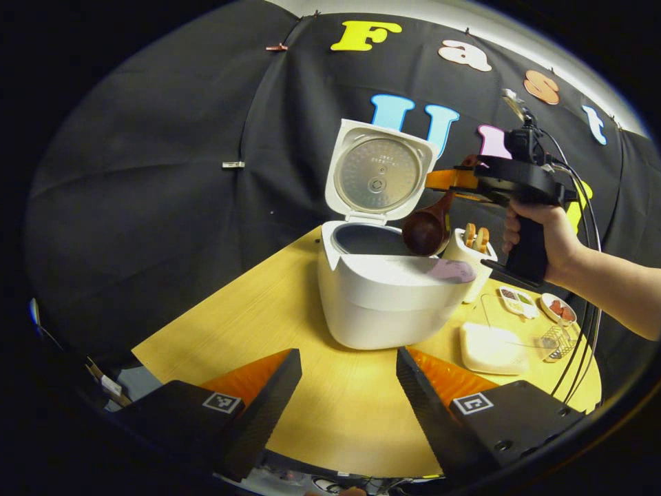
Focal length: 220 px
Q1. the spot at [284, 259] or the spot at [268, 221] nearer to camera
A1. The spot at [284, 259] is nearer.

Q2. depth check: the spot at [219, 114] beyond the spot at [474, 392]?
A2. yes

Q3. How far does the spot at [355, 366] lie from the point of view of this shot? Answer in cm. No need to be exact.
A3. Around 32 centimeters.

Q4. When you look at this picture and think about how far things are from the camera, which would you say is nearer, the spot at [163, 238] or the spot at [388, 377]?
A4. It looks like the spot at [388, 377] is nearer.

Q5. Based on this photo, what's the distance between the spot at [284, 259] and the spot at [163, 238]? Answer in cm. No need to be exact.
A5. I'd say 46 centimeters.

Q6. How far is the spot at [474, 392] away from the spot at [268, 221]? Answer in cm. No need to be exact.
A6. Estimated: 95 centimeters.

